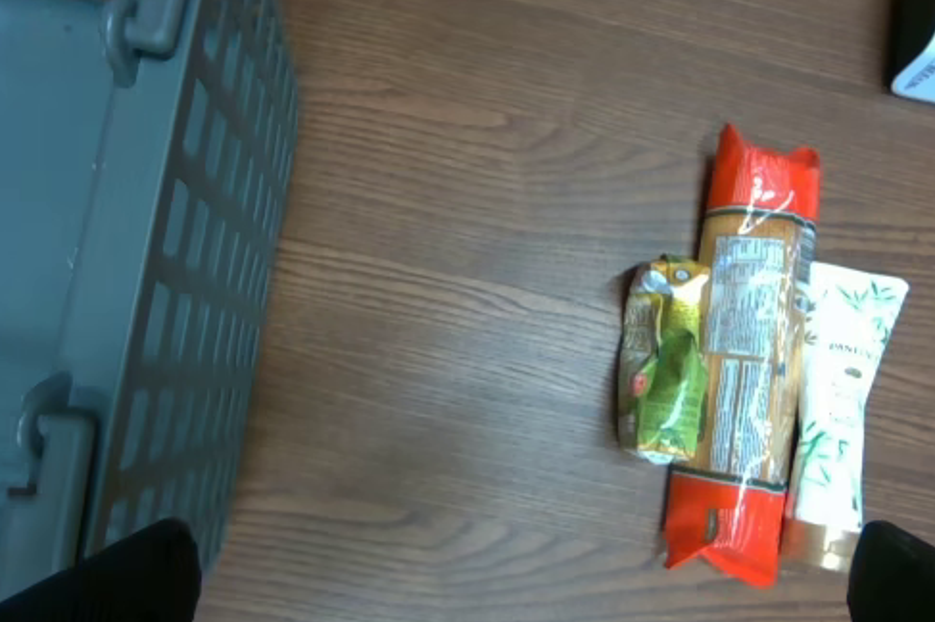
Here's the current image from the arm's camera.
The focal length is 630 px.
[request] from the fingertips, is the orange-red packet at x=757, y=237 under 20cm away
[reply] No.
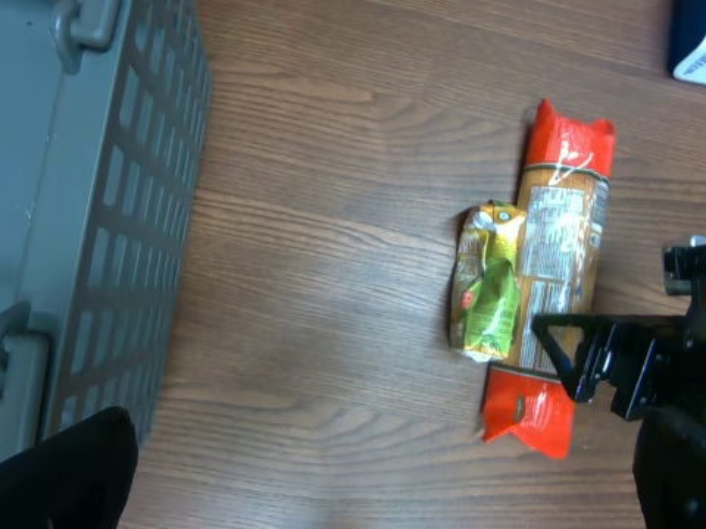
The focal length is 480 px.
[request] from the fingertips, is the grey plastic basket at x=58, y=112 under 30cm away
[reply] Yes.
